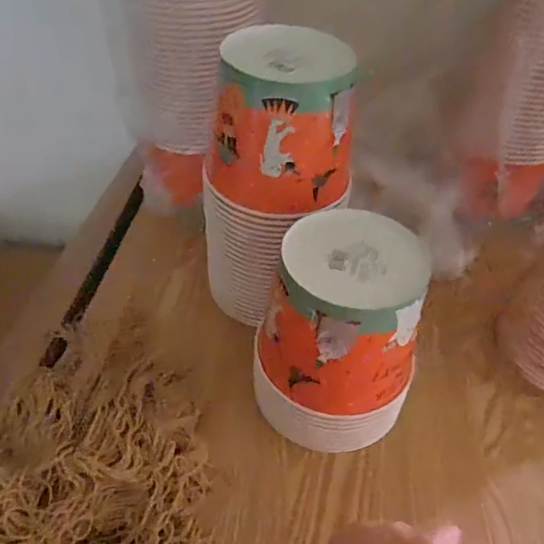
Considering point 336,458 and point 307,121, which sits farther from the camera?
point 336,458

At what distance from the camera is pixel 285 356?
0.47m

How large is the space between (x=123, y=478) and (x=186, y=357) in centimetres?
16.9

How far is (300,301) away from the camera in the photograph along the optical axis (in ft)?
1.41

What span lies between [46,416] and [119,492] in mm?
107

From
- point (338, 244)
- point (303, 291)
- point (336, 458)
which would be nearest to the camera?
point (303, 291)

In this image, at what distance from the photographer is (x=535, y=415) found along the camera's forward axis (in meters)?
0.58

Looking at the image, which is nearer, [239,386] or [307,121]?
[307,121]

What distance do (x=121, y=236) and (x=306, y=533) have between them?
1.452ft

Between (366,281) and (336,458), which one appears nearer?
(366,281)

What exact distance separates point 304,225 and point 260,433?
0.22 meters

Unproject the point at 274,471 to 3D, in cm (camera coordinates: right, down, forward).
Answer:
(0.3, 19.3, 50.8)

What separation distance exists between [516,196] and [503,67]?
0.17 m

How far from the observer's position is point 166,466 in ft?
1.55

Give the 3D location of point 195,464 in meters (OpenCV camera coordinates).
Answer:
(-0.071, 0.179, 0.489)

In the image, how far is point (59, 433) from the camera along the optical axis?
0.47m

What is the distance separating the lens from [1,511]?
402 millimetres

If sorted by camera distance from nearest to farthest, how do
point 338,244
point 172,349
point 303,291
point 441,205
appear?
point 303,291
point 338,244
point 172,349
point 441,205

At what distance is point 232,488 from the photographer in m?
0.48

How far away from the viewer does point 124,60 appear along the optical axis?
634mm

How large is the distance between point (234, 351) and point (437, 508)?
265 mm

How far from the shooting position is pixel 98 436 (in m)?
0.47

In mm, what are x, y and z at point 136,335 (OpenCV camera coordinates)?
(-155, 73, 599)
